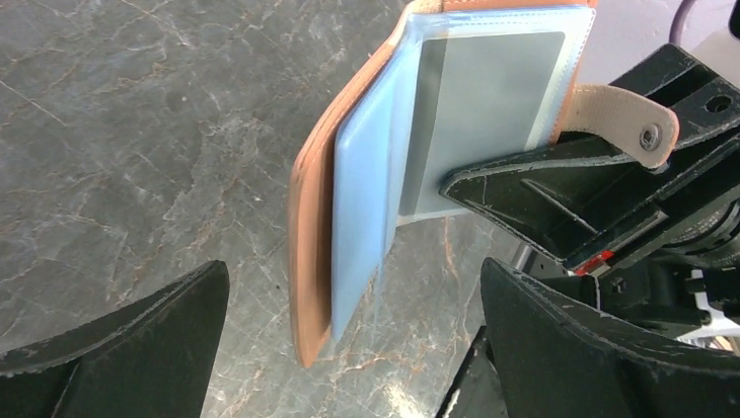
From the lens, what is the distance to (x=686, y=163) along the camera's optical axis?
0.184m

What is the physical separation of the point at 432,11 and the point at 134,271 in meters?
0.190

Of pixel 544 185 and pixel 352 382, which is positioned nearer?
pixel 544 185

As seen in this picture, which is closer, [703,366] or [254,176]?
[703,366]

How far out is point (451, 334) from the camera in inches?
15.22

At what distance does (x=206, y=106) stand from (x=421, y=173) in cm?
15.9

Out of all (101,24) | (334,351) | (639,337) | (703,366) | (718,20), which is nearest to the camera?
(703,366)

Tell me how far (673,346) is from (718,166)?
0.494 ft

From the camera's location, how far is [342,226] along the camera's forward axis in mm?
118

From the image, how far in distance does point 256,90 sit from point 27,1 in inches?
5.12

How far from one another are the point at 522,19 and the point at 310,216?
0.101 metres

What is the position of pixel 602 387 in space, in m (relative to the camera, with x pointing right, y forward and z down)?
(0.040, 0.075, 0.031)

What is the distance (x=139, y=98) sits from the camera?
0.246 metres

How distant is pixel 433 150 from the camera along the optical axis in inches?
7.14

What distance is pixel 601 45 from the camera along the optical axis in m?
0.586

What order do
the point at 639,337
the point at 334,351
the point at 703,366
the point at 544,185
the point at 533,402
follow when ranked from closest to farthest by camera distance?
the point at 703,366, the point at 639,337, the point at 533,402, the point at 544,185, the point at 334,351

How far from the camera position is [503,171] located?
189mm

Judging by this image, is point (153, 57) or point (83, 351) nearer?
point (83, 351)

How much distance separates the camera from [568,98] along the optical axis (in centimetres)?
18.0

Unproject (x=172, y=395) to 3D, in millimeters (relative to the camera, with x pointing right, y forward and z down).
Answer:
(-47, 101, 44)

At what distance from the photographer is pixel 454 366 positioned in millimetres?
379

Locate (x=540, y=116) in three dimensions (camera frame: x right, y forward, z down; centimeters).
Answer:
(6.9, 18.0, -3.7)

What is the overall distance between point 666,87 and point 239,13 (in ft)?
0.865
